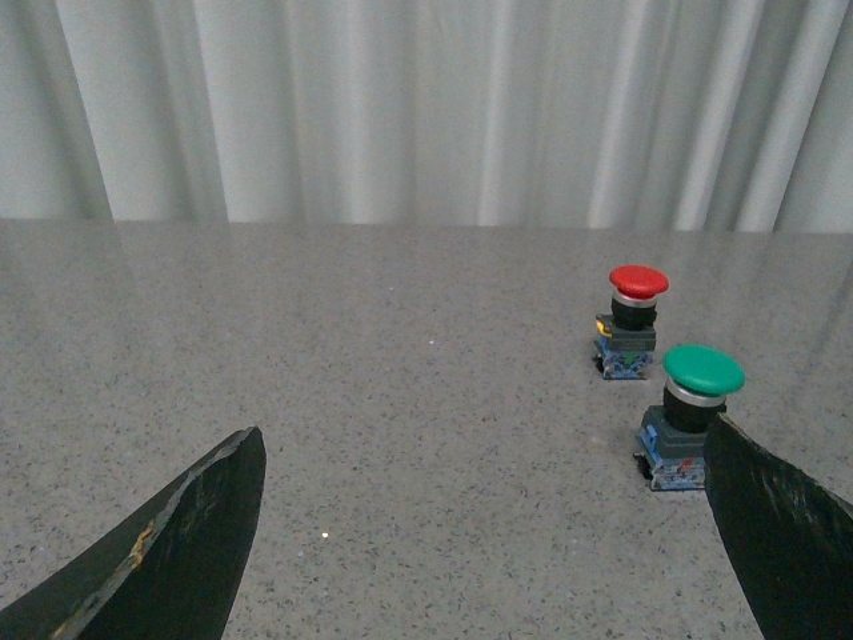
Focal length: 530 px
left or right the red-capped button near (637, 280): right
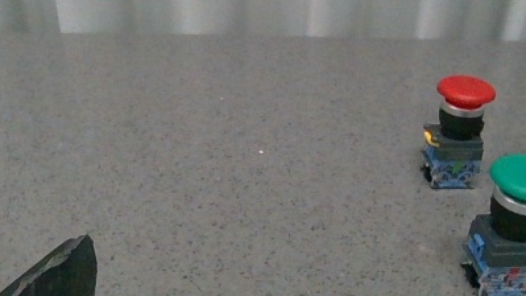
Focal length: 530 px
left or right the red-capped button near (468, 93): right
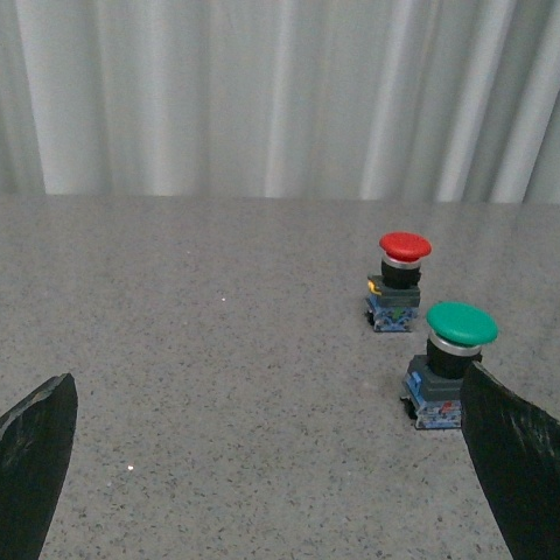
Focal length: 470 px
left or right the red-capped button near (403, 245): right
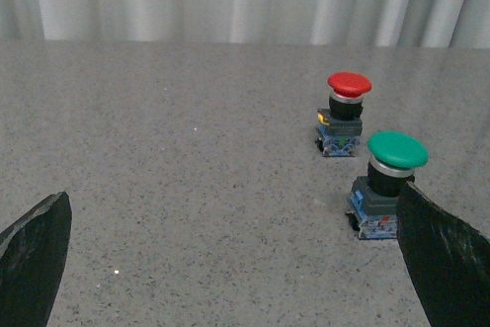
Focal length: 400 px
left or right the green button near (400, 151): right
